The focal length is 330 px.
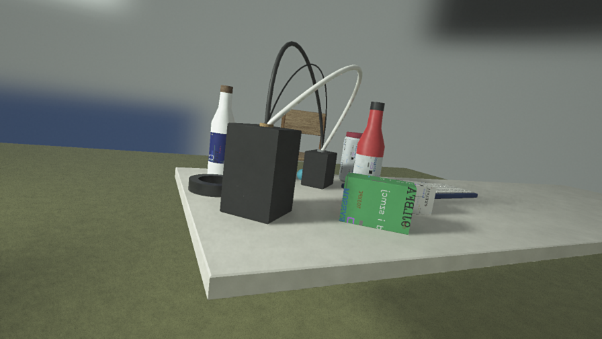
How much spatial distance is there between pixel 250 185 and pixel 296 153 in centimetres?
10.9

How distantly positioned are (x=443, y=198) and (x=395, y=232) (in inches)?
16.70

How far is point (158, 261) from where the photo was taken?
1.633 meters

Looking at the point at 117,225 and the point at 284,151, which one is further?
the point at 117,225

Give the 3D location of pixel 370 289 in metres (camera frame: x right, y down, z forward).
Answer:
(0.346, 0.597, 1.622)

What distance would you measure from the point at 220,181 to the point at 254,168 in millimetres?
240

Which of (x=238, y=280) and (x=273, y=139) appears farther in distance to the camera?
(x=273, y=139)

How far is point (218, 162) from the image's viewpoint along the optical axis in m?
0.811

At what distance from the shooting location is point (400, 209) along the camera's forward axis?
57.2 centimetres

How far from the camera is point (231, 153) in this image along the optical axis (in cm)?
54.7

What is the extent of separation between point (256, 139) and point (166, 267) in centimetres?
131.7

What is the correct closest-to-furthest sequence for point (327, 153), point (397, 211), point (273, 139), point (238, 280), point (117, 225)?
point (238, 280)
point (273, 139)
point (397, 211)
point (327, 153)
point (117, 225)

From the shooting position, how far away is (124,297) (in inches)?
51.52

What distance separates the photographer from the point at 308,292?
59.98 inches

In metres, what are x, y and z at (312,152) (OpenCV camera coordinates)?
(0.029, -0.045, 0.854)

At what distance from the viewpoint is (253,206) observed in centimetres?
54.2

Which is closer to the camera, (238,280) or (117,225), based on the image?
(238,280)

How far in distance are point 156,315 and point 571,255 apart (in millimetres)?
1284

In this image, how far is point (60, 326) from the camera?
43.61 inches

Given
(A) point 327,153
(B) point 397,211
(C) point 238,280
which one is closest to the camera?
(C) point 238,280

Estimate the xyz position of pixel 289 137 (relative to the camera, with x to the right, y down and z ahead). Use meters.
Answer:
(-0.019, -0.054, 0.554)

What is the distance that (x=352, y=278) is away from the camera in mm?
435

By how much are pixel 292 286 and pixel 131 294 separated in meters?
1.217
